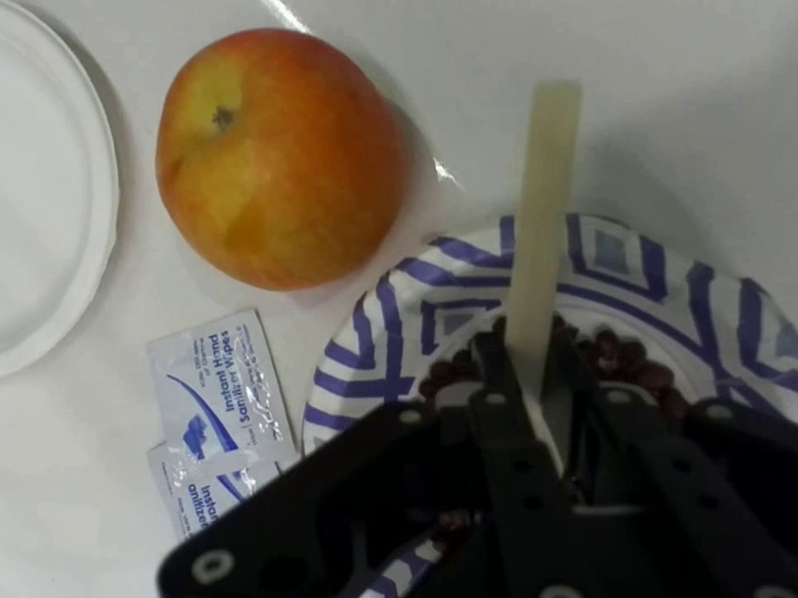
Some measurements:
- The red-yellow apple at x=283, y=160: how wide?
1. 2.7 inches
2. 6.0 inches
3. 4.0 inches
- 1.
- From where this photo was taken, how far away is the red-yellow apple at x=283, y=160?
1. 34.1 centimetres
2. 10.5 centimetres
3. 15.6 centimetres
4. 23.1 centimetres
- 3.
